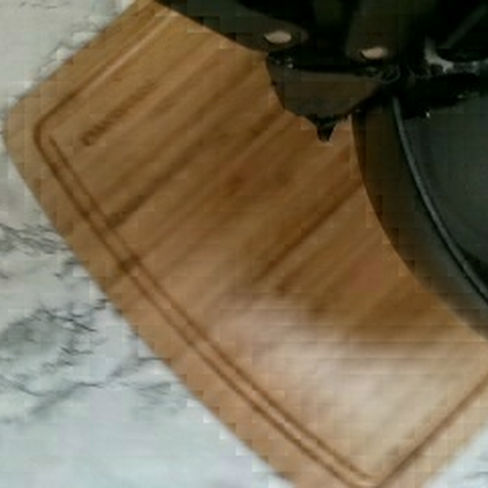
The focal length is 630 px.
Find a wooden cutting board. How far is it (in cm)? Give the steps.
Location: (208, 208)
Edges: (88, 46), (443, 462)
Apparent size = √((443 − 88)² + (462 − 46)²) = 547 px
Real size ≈ 28.9 cm
Distance from the camera = focal length × real size ÷ apparent size = 630 × 28.9 ÷ 547 = 33.3 cm
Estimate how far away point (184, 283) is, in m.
0.33
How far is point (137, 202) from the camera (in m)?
0.33
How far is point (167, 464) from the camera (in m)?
0.33
